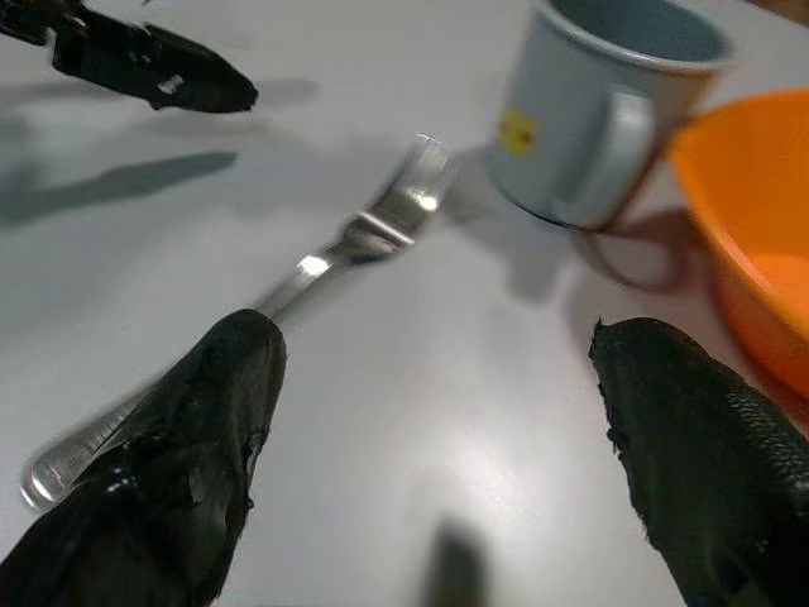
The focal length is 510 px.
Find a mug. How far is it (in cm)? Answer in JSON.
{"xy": [611, 75], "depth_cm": 16.6}
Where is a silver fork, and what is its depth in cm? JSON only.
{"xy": [386, 228], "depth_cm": 20.5}
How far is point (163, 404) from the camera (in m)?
0.07
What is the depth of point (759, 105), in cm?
20.4
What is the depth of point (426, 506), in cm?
14.3
